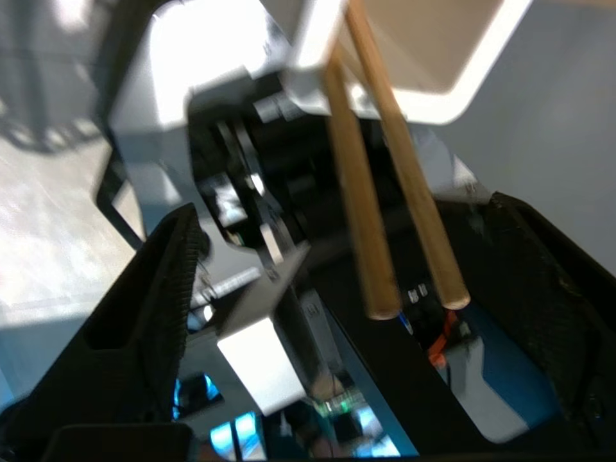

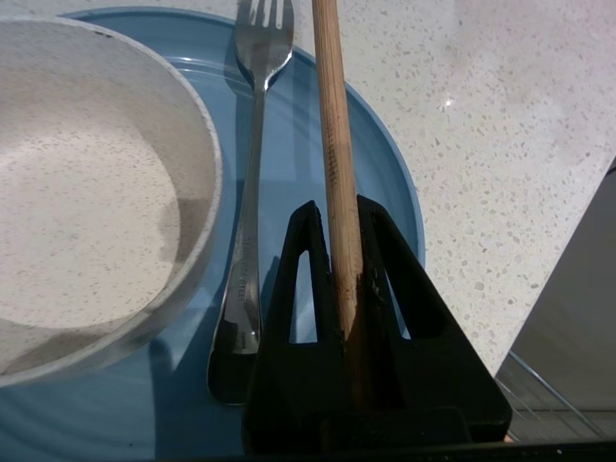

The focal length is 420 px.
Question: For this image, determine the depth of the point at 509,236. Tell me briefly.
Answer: About 213 mm.

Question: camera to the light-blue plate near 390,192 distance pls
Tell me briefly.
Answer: 192 mm, roughly.

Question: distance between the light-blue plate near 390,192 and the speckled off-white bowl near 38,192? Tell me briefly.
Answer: roughly 153 mm

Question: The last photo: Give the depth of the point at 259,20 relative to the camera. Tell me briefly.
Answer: 223 mm, roughly.

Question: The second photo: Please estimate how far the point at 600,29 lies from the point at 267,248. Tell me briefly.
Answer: Looks like 295 mm.

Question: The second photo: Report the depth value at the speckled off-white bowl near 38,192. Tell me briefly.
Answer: Approximately 174 mm.

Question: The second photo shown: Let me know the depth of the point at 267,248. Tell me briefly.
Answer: Maybe 186 mm.

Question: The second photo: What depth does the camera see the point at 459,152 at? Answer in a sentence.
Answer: It's 229 mm away.

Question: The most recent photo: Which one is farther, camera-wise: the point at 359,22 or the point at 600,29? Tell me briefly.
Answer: Probably the point at 600,29.

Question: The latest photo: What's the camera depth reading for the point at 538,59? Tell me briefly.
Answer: About 271 mm from the camera.

